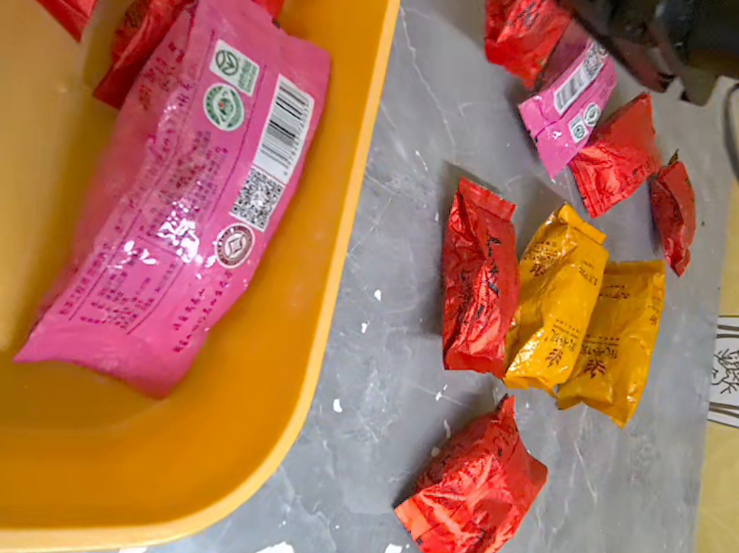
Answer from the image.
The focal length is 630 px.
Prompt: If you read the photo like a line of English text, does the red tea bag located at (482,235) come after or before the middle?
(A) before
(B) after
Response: (B) after

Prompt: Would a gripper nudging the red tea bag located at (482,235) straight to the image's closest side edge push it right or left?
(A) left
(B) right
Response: (B) right

